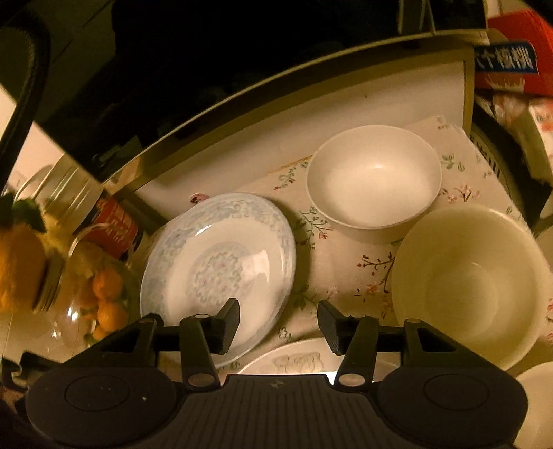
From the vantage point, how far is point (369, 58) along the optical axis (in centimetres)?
21.4

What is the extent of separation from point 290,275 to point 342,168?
112 mm

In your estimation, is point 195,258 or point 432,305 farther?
point 195,258

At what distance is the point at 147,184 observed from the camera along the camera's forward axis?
0.308 m

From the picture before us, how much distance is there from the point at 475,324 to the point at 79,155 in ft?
1.267

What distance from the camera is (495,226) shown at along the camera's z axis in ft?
0.437

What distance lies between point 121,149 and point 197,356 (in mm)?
231

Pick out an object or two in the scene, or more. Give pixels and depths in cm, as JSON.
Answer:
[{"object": "cream bowl", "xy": [474, 283], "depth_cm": 15.1}, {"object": "large white plate", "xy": [293, 359], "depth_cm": 17.1}, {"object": "red can", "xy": [111, 220], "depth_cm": 27.7}, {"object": "white bowl", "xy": [375, 180], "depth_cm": 22.5}]

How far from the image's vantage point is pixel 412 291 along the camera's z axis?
150 millimetres

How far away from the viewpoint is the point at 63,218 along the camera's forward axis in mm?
221

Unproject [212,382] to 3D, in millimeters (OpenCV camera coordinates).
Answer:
(-16, 34, 54)

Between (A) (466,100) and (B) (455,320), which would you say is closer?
(B) (455,320)

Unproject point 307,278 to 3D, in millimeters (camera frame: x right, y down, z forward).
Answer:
(25, 31, 218)

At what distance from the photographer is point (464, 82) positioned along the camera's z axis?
0.696 ft

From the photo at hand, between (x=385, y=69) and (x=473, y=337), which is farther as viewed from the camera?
(x=385, y=69)

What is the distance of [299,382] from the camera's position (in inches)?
2.16

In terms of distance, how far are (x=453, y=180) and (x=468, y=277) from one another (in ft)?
0.328

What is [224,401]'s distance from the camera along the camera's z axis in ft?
0.156
